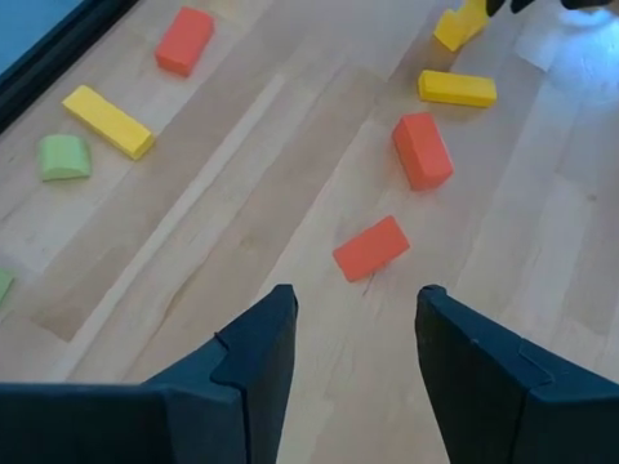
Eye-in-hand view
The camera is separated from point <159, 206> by 333 millimetres.
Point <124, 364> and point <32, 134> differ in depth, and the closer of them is point <124, 364>.
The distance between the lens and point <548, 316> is 359 millimetres.
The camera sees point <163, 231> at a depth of 327 millimetres.
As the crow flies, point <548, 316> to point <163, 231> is 333 millimetres.
